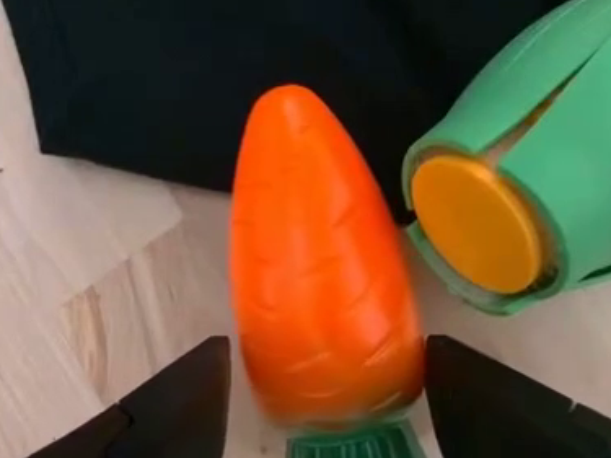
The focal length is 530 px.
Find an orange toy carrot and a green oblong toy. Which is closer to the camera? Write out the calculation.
Orange toy carrot: pixel (331, 341), depth ≈ 9.6 cm
Green oblong toy: pixel (606, 139), depth ≈ 7.6 cm
Comparison: 7.6 < 9.6
Closer to the camera: green oblong toy
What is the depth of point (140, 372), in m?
0.14
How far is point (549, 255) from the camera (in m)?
0.08
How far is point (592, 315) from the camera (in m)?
0.12
